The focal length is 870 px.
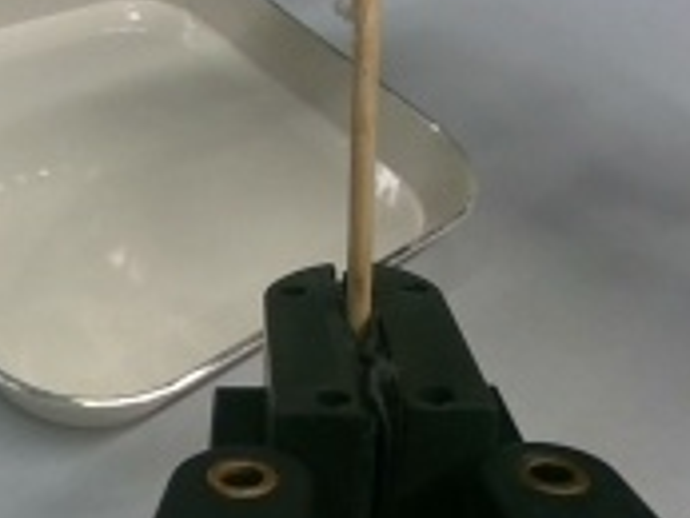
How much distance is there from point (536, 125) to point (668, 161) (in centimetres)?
4.9

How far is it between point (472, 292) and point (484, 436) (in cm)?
16.5

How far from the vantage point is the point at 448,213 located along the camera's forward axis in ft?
0.804

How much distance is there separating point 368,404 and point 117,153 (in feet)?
0.572

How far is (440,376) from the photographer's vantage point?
0.083m

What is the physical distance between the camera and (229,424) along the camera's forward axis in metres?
0.084

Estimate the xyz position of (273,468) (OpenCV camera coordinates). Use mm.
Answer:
(-6, 18, 73)

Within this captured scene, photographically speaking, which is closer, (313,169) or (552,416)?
(552,416)

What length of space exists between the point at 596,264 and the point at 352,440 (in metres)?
0.201

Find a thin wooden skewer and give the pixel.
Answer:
(368,73)

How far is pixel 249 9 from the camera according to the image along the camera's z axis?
0.929 ft

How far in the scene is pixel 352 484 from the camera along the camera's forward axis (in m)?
0.077

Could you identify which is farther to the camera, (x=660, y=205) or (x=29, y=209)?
(x=660, y=205)

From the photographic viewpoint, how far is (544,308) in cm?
24.4

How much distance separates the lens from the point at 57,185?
0.728 feet

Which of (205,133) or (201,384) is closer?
(201,384)

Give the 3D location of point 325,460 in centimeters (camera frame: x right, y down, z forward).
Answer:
(-0.2, 1.8, 7.7)

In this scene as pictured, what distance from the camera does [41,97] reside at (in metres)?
0.244
